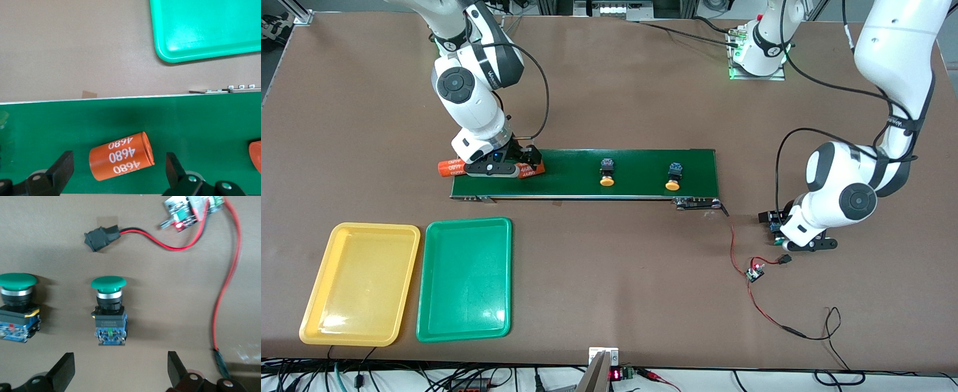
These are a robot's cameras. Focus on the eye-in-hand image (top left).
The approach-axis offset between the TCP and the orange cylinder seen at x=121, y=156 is 3.8 centimeters.
